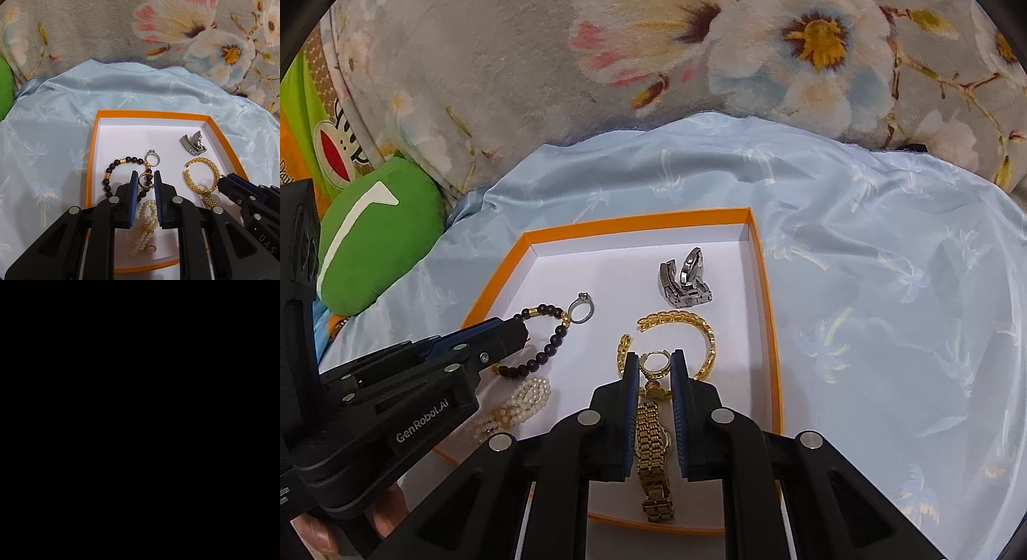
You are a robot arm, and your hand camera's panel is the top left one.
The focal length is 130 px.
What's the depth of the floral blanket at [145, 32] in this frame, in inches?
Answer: 8.6 inches
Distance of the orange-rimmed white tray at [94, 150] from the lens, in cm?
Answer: 16.2 centimetres
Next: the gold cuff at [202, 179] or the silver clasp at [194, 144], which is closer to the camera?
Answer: the gold cuff
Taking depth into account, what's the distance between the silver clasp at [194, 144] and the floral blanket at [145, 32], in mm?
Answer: 254 millimetres
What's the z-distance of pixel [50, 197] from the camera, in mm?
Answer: 121 millimetres
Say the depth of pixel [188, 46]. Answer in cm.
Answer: 24.2 centimetres
